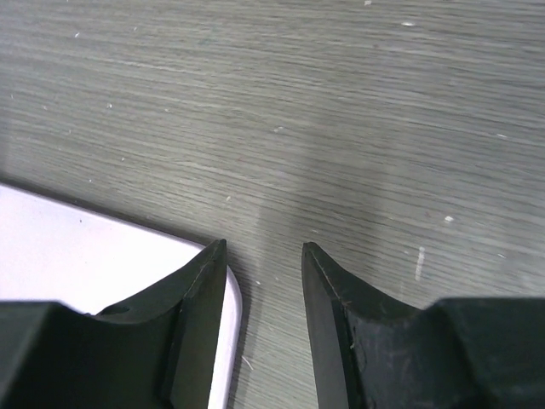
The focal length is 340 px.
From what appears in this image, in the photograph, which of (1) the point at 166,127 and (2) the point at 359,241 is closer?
(2) the point at 359,241

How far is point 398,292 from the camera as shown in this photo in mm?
164

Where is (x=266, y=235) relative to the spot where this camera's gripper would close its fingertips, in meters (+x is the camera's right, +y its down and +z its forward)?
(0.002, -0.003, 0.037)

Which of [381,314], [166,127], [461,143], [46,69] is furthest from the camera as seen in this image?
[46,69]

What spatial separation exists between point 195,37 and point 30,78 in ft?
0.459

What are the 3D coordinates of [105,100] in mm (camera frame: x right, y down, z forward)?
(-106, -71, 217)

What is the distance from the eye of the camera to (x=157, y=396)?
66 millimetres

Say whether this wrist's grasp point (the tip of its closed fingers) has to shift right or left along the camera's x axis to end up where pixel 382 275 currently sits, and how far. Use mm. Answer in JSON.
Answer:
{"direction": "right", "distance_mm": 59}

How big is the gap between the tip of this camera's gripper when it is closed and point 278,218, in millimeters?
36

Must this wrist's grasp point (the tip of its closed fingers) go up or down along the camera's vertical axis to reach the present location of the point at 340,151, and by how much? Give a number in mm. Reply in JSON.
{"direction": "up", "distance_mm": 46}

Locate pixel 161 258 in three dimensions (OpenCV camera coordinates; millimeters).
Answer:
(-66, 31, 208)

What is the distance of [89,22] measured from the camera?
0.705ft

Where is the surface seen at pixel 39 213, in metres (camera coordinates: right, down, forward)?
(-0.169, 0.004, 0.245)

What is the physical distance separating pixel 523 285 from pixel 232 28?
0.620 feet

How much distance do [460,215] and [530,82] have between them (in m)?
0.061

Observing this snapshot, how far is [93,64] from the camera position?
21.7cm

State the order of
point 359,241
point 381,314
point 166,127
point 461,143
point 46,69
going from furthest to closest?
1. point 46,69
2. point 166,127
3. point 359,241
4. point 461,143
5. point 381,314

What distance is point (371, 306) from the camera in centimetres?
7.5

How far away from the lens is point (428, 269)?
158 mm

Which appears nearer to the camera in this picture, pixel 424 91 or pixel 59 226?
pixel 424 91

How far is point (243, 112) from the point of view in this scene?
7.21 inches

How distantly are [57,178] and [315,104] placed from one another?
0.193 meters

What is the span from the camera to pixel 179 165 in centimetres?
20.2

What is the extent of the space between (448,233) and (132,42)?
209mm

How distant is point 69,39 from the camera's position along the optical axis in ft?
0.729

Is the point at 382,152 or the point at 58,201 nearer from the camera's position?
the point at 382,152

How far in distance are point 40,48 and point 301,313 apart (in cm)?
25.1
